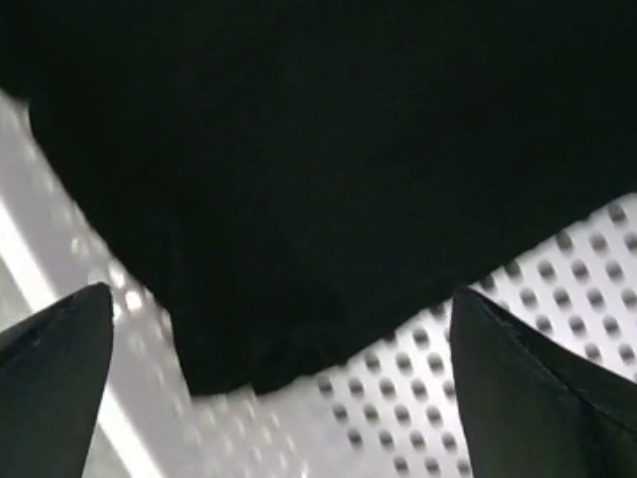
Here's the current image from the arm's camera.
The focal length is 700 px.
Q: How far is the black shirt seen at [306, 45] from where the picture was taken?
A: 24 cm
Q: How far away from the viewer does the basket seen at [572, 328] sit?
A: 26 cm
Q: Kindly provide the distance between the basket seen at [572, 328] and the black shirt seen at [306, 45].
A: 14 cm
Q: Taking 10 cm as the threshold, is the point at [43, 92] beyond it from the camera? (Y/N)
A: Y
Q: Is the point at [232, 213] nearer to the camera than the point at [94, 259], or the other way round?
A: the point at [94, 259]
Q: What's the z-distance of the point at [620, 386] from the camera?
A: 9 cm
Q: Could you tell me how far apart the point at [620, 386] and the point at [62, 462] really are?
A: 9 cm
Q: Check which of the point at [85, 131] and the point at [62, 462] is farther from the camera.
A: the point at [85, 131]
